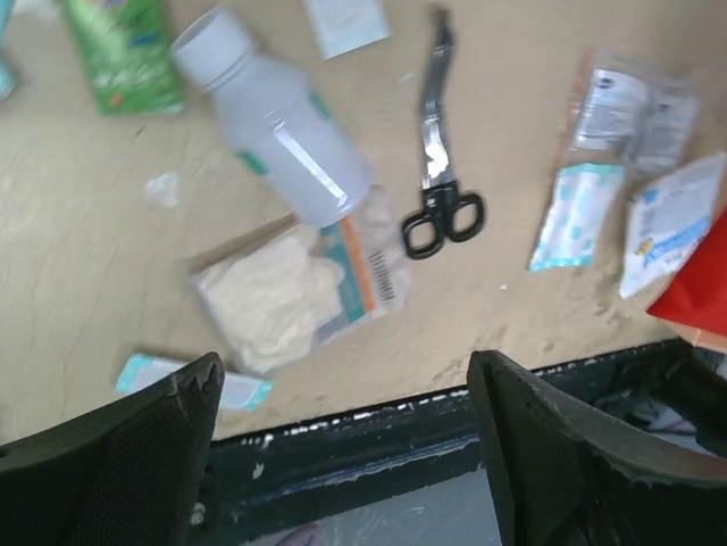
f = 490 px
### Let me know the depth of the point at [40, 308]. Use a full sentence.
The point at [40, 308] has a depth from the camera of 10 inches.

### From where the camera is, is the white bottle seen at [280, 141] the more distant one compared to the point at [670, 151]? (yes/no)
no

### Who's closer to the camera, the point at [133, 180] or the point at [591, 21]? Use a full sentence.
Comparing the point at [133, 180] with the point at [591, 21], the nearer to the camera is the point at [133, 180].

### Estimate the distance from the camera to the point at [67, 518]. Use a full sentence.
In camera coordinates, the point at [67, 518] has a depth of 3 inches.

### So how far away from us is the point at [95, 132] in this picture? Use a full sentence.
Along the camera's viewing axis, the point at [95, 132] is 9 inches out.

